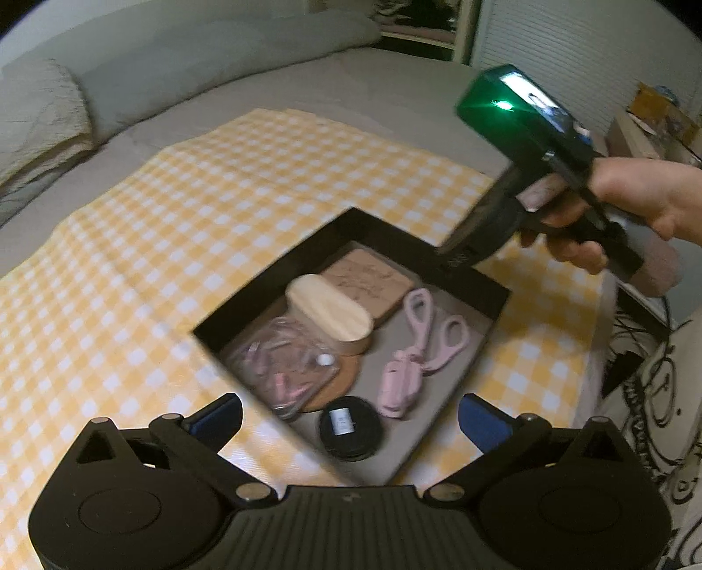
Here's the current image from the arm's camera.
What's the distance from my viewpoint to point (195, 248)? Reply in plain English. Somewhere near 36.8 cm.
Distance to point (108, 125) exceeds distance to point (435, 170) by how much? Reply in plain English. Roughly 8.9 cm.
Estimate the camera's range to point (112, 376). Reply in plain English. Point (112, 376) sits about 26.5 cm away.
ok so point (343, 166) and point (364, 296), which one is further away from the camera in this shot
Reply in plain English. The more distant is point (343, 166).
